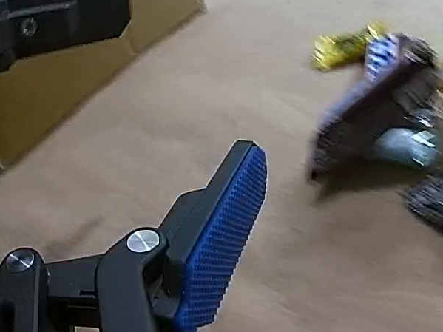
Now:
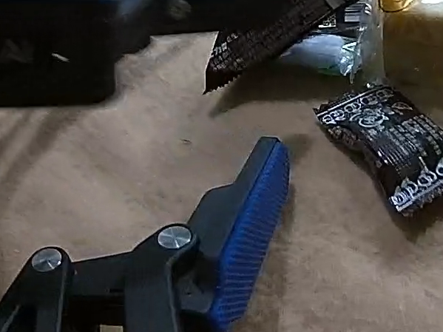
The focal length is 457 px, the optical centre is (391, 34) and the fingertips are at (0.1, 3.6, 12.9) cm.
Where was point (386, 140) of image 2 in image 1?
out of view
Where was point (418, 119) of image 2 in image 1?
out of view
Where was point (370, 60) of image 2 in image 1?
out of view
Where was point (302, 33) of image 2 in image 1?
[382, 132]
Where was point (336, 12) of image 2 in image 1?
[409, 114]
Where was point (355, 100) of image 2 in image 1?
[432, 183]
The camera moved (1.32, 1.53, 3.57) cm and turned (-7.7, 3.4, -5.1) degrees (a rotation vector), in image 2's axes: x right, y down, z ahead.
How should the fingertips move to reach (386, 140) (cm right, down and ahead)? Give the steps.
Match in image 1: out of view, so can't triangulate
Depth ≈ 12.5 cm
Right of the camera = (x - centre x) · depth / focal length = (386 - 391) · 12.5 / 457 = -0.1 cm
Down from the camera = (y - centre y) · depth / focal length = (140 - 34) · 12.5 / 457 = 2.9 cm
Offset = (right, down, depth) - fingertips = (-0.1, 2.9, 12.5) - (0.1, 3.6, 12.9) = (-0.2, -0.7, -0.4) cm
Would the fingertips close on that exact spot? yes
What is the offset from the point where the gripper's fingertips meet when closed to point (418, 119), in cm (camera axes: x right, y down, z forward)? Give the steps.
Match in image 1: out of view, so can't triangulate
Depth ≈ 13.2 cm
Right of the camera = (x - centre x) · depth / focal length = (418 - 391) · 13.2 / 457 = 0.8 cm
Down from the camera = (y - centre y) · depth / focal length = (119 - 34) · 13.2 / 457 = 2.5 cm
Offset = (right, down, depth) - fingertips = (0.8, 2.5, 13.2) - (0.1, 3.6, 12.9) = (0.7, -1.1, 0.3) cm
Would the fingertips close on that exact spot? maybe
